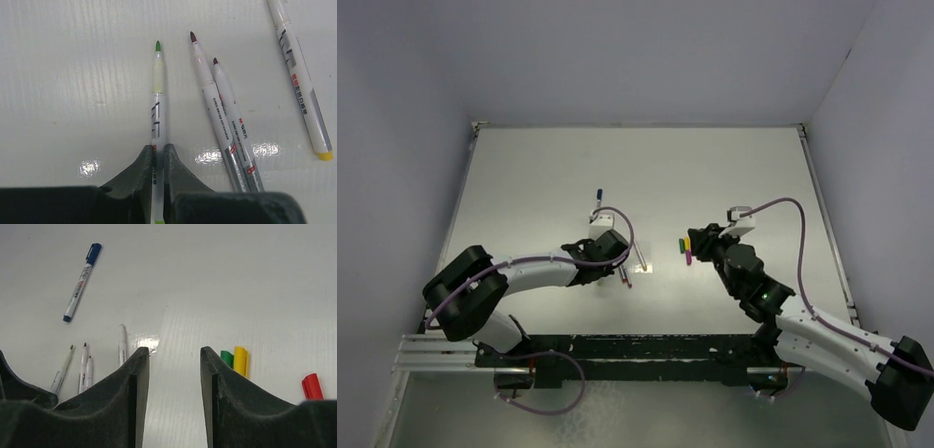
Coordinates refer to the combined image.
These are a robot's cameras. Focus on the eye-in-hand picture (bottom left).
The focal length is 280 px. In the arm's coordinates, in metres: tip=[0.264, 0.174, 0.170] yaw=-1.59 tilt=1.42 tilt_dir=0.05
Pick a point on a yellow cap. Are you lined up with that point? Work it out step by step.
Yellow cap: at (241, 360)
Where the gripper would land if lowered vertically: (237, 409)
Offset right in the image ≈ 0.010 m
Offset up in the image ≈ 0.046 m
Image right, in the arm's axes = (cos(yaw), sin(yaw)) = (cos(-1.59), sin(-1.59)) = (-0.019, -1.000)
Image up, in the arm's axes = (-sin(yaw), cos(yaw)) = (1.000, -0.019)
Move = offset right · image right + offset up · image up = 0.010 · (-0.019, -1.000) + 0.046 · (1.000, -0.019) = (0.046, -0.011) m
Goal = tip + move = (0.264, 0.174) + (0.046, -0.011) = (0.310, 0.163) m
Length of the move = √(0.046² + (-0.011)²) = 0.047 m
Lined up (within 0.02 m)? 0.047 ≥ 0.02, so no
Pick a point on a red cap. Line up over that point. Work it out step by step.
Red cap: at (312, 385)
Where the gripper would land if lowered vertically: (237, 409)
Offset right in the image ≈ 0.071 m
Offset up in the image ≈ 0.013 m
Image right, in the arm's axes = (cos(yaw), sin(yaw)) = (cos(-1.59), sin(-1.59)) = (-0.019, -1.000)
Image up, in the arm's axes = (-sin(yaw), cos(yaw)) = (1.000, -0.019)
Move = offset right · image right + offset up · image up = 0.071 · (-0.019, -1.000) + 0.013 · (1.000, -0.019) = (0.012, -0.071) m
Goal = tip + move = (0.264, 0.174) + (0.012, -0.071) = (0.276, 0.103) m
Length of the move = √(0.012² + (-0.071)²) = 0.072 m
Lined up to begin with (within 0.02 m)? 0.072 ≥ 0.02, so no
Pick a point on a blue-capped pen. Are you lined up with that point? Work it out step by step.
Blue-capped pen: at (83, 278)
Where the gripper would land if lowered vertically: (237, 409)
Offset right in the image ≈ -0.214 m
Offset up in the image ≈ 0.215 m
Image right, in the arm's axes = (cos(yaw), sin(yaw)) = (cos(-1.59), sin(-1.59)) = (-0.019, -1.000)
Image up, in the arm's axes = (-sin(yaw), cos(yaw)) = (1.000, -0.019)
Move = offset right · image right + offset up · image up = -0.214 · (-0.019, -1.000) + 0.215 · (1.000, -0.019) = (0.219, 0.210) m
Goal = tip + move = (0.264, 0.174) + (0.219, 0.210) = (0.483, 0.384) m
Length of the move = √(0.219² + 0.210²) = 0.303 m
Lined up (within 0.02 m)? 0.303 ≥ 0.02, so no
